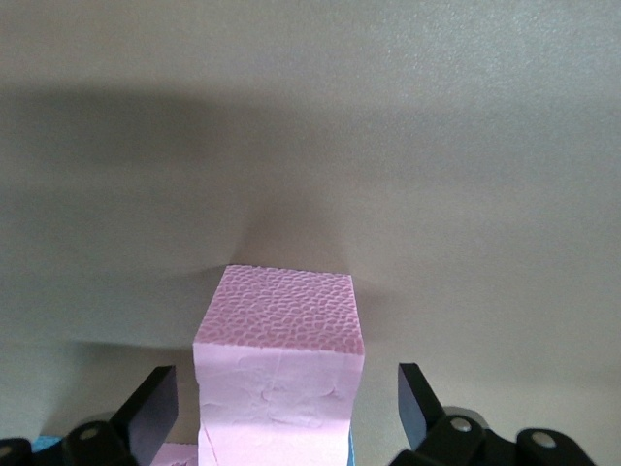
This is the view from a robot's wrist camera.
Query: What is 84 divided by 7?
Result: 12
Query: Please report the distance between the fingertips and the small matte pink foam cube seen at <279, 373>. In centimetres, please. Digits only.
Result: 3.6
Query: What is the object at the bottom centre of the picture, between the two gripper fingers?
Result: A pink foam-like block
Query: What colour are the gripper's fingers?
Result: Black
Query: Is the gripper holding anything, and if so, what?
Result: No, it isn't holding anything
